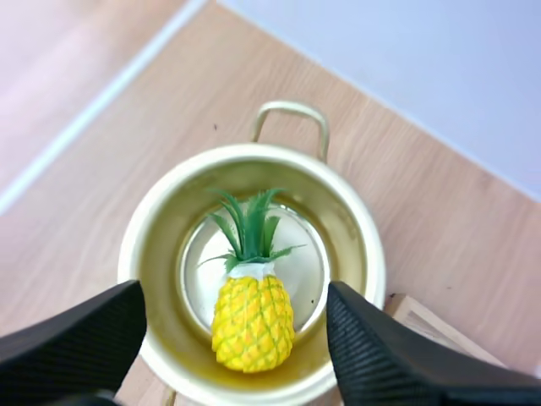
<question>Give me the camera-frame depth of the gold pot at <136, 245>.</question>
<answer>Approx. 203 mm.</answer>
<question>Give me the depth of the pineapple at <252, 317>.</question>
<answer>Approx. 204 mm.</answer>
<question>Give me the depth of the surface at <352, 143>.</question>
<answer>Approx. 302 mm.</answer>
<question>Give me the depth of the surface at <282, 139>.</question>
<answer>Approx. 301 mm.</answer>
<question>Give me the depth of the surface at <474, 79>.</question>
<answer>Approx. 324 mm.</answer>
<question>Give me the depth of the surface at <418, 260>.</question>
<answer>Approx. 277 mm.</answer>
